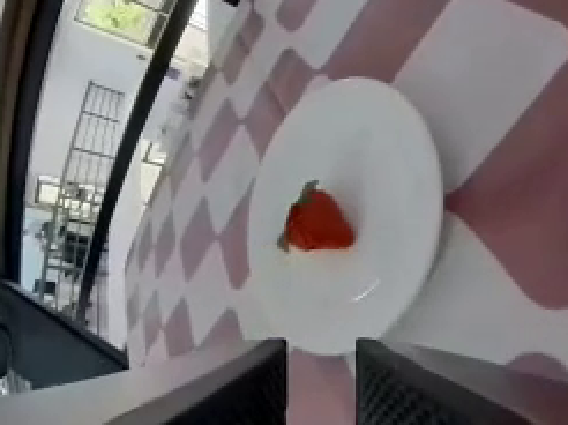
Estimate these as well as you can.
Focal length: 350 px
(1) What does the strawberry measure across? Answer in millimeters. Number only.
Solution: 30
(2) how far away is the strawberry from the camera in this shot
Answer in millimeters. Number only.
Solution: 179
